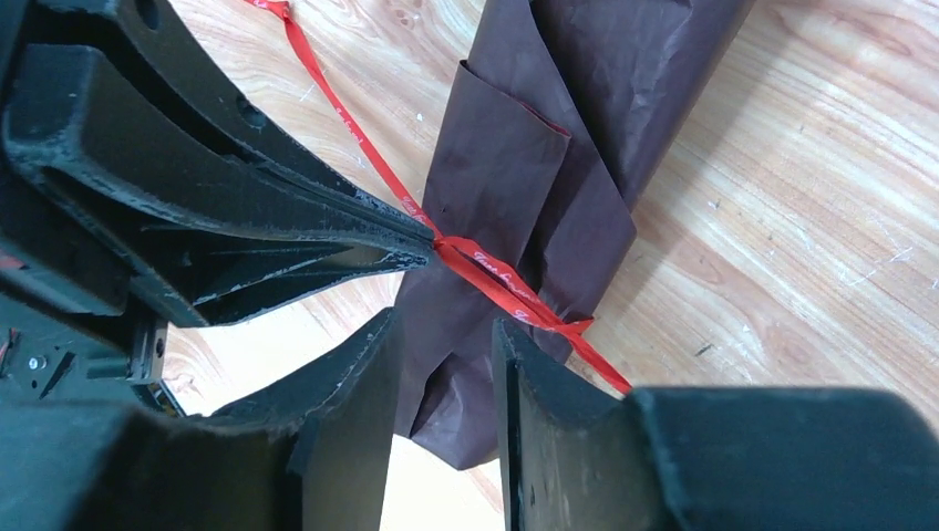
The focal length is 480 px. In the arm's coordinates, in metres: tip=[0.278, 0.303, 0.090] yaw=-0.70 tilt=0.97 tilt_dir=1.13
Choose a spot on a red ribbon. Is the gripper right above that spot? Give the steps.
Red ribbon: at (457, 249)
Spot straight below the gripper: (483, 313)
Gap right in the picture ≈ -0.006 m
Gap up in the picture ≈ 0.024 m
Picture right, in the arm's axes = (cos(yaw), sin(yaw)) = (cos(-0.70), sin(-0.70)) = (0.765, -0.644)
Picture up, in the arm's axes = (-sin(yaw), cos(yaw)) = (0.644, 0.765)
Move = gap right × picture right + gap up × picture up = -0.006 × (0.765, -0.644) + 0.024 × (0.644, 0.765) = (0.011, 0.022) m
Goal = tip + move = (0.278, 0.303) + (0.011, 0.022) = (0.289, 0.325) m
Length of the move = √(0.011² + 0.022²) = 0.025 m
Lined up (within 0.02 m)? 0.025 ≥ 0.02, so no
